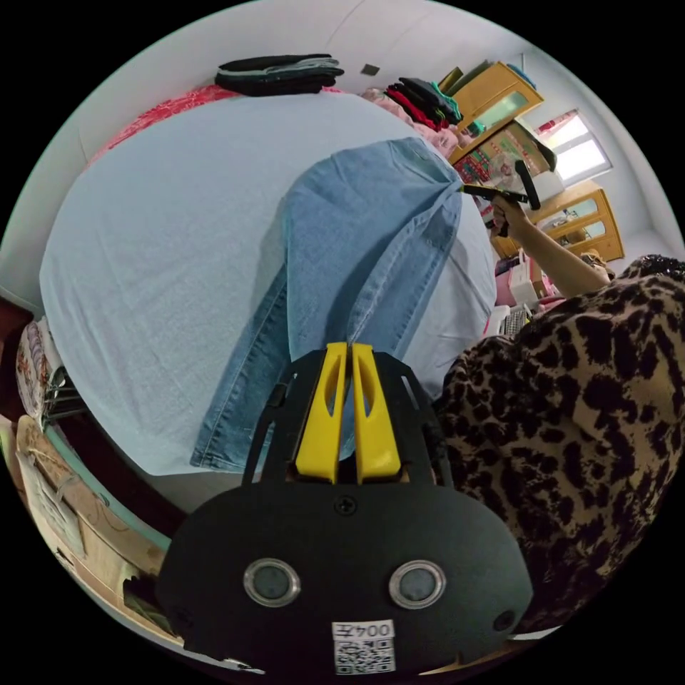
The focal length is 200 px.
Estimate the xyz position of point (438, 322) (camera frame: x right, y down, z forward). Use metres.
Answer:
(0.176, -0.050, 0.357)

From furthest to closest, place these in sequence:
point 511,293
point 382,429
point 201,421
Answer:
point 511,293, point 201,421, point 382,429

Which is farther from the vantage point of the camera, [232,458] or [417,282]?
[417,282]

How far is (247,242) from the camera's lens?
227mm

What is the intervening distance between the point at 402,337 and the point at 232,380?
24.5 centimetres

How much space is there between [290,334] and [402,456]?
0.199 meters

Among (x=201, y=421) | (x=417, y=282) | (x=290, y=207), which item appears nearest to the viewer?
(x=201, y=421)

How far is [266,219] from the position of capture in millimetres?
239

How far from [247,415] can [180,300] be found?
0.160 metres

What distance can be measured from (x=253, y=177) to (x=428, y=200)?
1.197 feet

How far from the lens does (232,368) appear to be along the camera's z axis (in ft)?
0.713

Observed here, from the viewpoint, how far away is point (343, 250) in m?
0.276

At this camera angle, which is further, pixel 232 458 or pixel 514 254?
pixel 514 254

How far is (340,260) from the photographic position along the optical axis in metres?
0.272

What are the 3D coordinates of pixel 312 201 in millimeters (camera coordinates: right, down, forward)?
(-51, -230, 265)

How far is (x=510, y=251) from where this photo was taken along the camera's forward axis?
1988 millimetres

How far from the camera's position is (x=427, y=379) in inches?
13.01

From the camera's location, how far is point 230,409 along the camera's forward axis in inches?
8.24

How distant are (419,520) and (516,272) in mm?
2520

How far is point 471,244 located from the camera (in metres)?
0.447

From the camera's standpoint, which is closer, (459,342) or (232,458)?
(232,458)

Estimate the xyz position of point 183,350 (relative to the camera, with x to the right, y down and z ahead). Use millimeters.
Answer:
(-194, 3, 195)

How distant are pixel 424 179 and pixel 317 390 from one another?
1.895 feet
